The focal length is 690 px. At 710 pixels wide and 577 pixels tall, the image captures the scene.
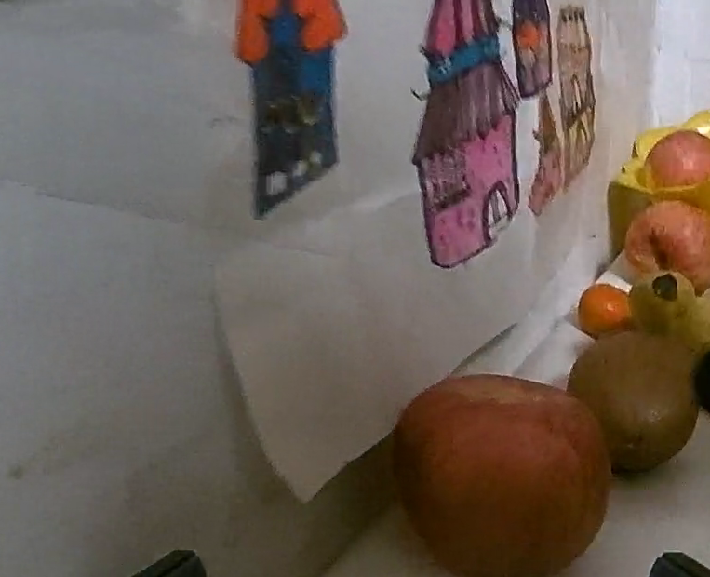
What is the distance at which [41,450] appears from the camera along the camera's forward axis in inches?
4.96

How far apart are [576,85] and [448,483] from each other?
0.860ft

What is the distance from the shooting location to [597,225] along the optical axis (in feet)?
1.540

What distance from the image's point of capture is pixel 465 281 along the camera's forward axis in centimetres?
26.5

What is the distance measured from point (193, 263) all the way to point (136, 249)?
0.017m

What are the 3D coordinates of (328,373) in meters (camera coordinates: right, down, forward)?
(-0.008, 0.024, 0.194)

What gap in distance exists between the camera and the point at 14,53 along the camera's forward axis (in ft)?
0.358

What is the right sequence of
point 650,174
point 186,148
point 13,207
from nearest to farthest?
point 13,207, point 186,148, point 650,174

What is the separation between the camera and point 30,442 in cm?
12.4

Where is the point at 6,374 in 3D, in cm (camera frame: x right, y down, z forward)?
(-6.6, 1.4, 11.8)

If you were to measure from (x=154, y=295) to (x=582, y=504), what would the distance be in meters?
0.130

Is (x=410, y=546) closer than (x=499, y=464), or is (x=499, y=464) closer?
(x=499, y=464)

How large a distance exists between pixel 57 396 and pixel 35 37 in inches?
2.74

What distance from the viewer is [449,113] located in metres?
0.243

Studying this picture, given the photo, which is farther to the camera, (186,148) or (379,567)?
(379,567)

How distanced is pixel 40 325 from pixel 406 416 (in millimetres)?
122

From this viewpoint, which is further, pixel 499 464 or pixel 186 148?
pixel 499 464

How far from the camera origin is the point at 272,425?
176 millimetres

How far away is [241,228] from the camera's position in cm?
16.8

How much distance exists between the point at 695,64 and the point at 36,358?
0.654m

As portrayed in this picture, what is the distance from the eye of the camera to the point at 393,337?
22.2 centimetres

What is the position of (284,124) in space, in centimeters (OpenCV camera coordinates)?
(-1.9, -4.3, 17.5)

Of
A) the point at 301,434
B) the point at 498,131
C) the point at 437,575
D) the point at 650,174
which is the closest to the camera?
the point at 301,434
